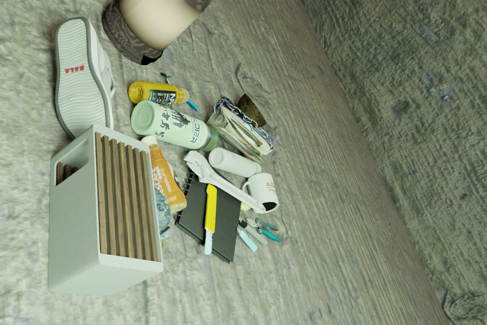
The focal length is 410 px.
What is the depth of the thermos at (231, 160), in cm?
112.9
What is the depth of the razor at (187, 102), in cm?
111.3
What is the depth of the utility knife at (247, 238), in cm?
101.9
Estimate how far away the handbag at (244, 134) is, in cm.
110.6
